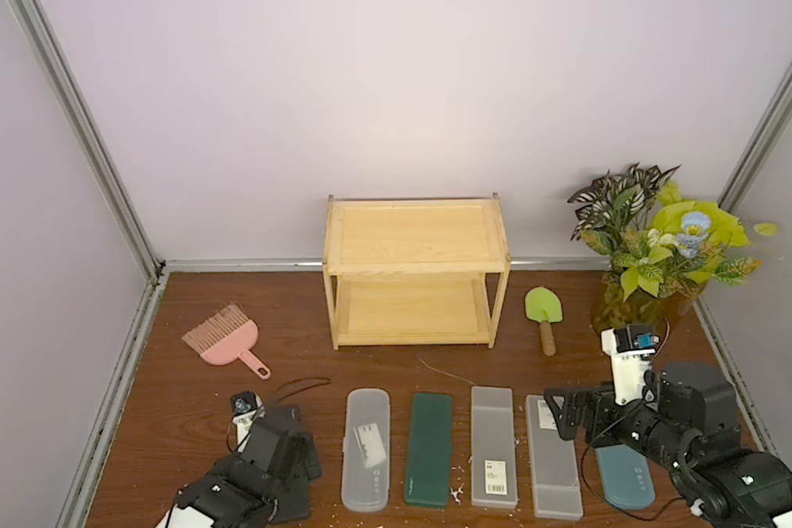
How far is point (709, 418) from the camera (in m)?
0.538
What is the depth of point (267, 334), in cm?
112.1
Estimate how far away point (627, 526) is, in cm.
88.0
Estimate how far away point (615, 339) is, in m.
0.674
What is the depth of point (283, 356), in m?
1.088
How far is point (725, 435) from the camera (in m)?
0.551
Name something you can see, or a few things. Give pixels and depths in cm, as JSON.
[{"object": "frosted pencil case with barcode", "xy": [492, 408], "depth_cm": 98.8}, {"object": "dark green pencil case", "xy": [428, 476], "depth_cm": 90.4}, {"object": "green trowel with wooden handle", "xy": [543, 306], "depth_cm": 115.7}]
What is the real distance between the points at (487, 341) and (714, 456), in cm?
55.4
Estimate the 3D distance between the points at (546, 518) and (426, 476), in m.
0.198
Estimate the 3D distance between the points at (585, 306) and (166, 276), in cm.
89.5
